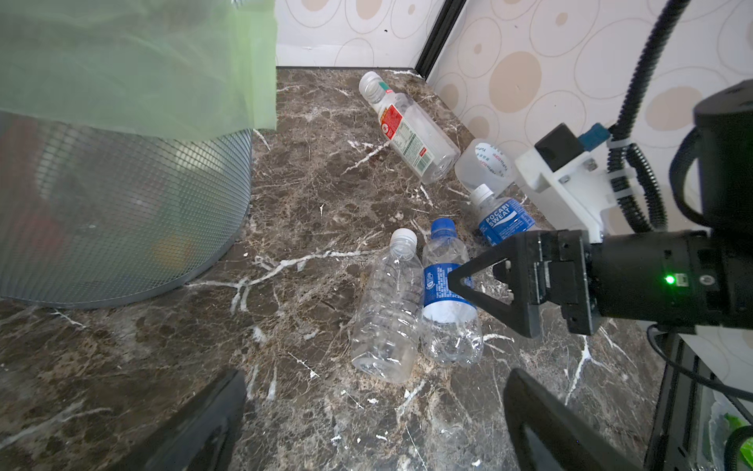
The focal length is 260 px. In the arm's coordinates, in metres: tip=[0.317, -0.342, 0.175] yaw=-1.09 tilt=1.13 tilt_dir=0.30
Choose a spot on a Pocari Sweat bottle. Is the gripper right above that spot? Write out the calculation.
Pocari Sweat bottle: at (451, 326)
Going straight down, the gripper lands at: (302, 418)
Offset right in the picture ≈ 0.138 m
Offset up in the picture ≈ 0.077 m
Picture right, in the arm's axes = (cos(yaw), sin(yaw)) = (cos(-1.09), sin(-1.09)) = (0.462, -0.887)
Picture up, in the arm's axes = (-sin(yaw), cos(yaw)) = (0.887, 0.462)
Move = offset right × picture right + offset up × picture up = 0.138 × (0.462, -0.887) + 0.077 × (0.887, 0.462) = (0.132, -0.087) m
Target = tip + move = (0.317, -0.342) + (0.132, -0.087) = (0.449, -0.429) m
Distance to move = √(0.132² + (-0.087)²) = 0.158 m
Lined up (within 0.02 m)? 0.158 ≥ 0.02, so no
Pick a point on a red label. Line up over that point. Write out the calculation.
Red label: at (390, 120)
Going straight down, the gripper lands at: (302, 418)
Offset right in the picture ≈ 0.075 m
Offset up in the picture ≈ 0.365 m
Picture right, in the arm's axes = (cos(yaw), sin(yaw)) = (cos(-1.09), sin(-1.09)) = (0.462, -0.887)
Picture up, in the arm's axes = (-sin(yaw), cos(yaw)) = (0.887, 0.462)
Move = offset right × picture right + offset up × picture up = 0.075 × (0.462, -0.887) + 0.365 × (0.887, 0.462) = (0.358, 0.102) m
Target = tip + move = (0.317, -0.342) + (0.358, 0.102) = (0.675, -0.240) m
Distance to move = √(0.358² + 0.102²) = 0.372 m
Lined up to begin with (within 0.02 m)? 0.372 ≥ 0.02, so no
